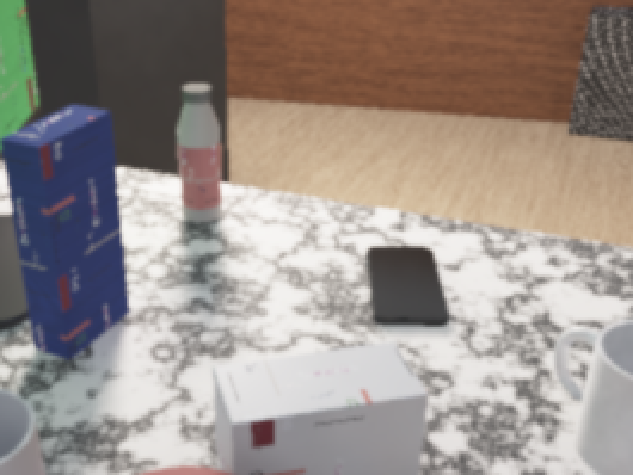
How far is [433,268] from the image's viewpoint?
2.907ft

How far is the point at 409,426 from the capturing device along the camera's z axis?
1.973 ft

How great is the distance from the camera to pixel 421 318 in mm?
803

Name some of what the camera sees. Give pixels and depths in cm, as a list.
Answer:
- phone (407, 287): 85.1 cm

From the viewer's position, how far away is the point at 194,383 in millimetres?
719
